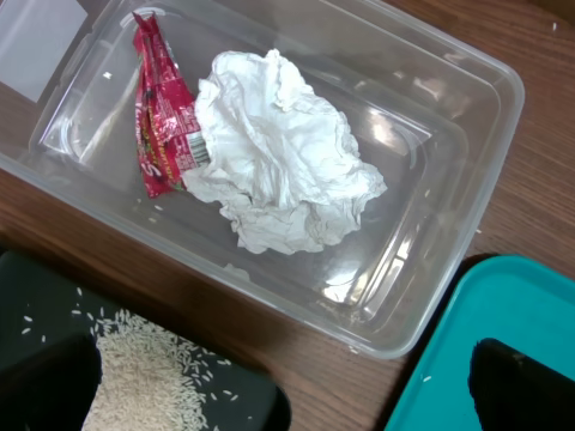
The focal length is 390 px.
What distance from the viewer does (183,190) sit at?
31.7 cm

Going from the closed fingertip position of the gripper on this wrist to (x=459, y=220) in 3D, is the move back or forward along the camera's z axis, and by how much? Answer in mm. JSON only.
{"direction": "forward", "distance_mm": 131}

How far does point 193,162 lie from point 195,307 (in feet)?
0.380

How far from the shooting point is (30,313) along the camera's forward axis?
30.8 cm

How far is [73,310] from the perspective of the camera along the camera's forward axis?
307mm

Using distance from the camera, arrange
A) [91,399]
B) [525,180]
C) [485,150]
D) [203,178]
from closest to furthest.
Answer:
[91,399] → [485,150] → [203,178] → [525,180]

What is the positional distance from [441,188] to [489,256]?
0.230 ft

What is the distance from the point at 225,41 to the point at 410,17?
0.161m

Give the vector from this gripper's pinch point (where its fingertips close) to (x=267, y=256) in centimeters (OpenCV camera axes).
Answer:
(-1.5, -0.1, 21.9)

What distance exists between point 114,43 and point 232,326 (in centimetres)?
25.7

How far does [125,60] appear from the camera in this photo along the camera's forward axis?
0.327 meters

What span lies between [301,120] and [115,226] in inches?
6.52

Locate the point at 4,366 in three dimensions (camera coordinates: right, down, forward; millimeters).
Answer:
(-224, 120, 304)

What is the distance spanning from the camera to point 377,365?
1.019 ft

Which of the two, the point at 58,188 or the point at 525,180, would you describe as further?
the point at 525,180

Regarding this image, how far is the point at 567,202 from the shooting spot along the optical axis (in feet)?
1.081

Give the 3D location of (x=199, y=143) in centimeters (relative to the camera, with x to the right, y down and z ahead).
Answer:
(-6.8, -5.6, 29.9)

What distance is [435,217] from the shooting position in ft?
1.038

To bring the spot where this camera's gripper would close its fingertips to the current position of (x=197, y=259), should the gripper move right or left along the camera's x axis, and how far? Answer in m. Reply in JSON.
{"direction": "left", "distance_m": 0.070}

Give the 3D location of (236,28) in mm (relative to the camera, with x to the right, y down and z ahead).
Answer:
(-44, -162, 336)

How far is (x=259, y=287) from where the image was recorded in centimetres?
30.5

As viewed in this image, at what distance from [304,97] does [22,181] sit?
0.802 ft

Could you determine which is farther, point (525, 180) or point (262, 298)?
point (525, 180)

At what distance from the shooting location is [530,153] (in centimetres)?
33.4

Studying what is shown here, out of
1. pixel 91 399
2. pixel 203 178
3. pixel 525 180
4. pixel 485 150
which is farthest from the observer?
pixel 525 180

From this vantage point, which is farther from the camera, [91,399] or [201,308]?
[201,308]

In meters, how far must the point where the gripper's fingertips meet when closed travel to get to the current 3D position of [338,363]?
0.235
